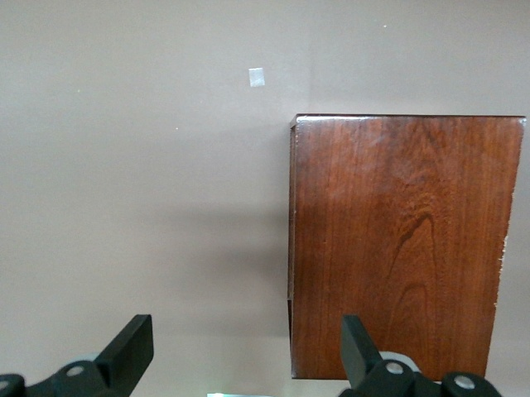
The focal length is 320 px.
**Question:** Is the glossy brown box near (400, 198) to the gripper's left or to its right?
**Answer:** Right, as far as I can tell.

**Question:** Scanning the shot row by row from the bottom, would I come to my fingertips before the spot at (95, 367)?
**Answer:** No.

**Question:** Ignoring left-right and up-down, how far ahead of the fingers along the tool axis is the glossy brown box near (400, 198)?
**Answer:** Approx. 21.6 cm.

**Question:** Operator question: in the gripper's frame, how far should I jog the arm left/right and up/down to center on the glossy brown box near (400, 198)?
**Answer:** Move 16.5 cm right and 4.7 cm up.

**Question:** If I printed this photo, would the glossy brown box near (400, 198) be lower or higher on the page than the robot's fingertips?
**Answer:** The glossy brown box near (400, 198) is higher in the photo.

